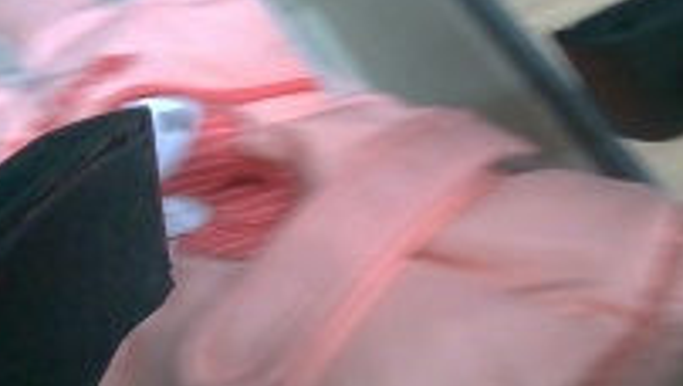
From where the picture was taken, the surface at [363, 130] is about 14.3 centimeters away.
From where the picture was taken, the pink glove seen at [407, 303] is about 12.4 centimeters away.
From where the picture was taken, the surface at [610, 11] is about 9.7 centimeters away.
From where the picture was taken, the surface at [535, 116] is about 20.2 centimeters away.
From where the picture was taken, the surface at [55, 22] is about 16.6 centimeters away.
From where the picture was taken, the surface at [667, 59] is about 9.4 centimeters away.
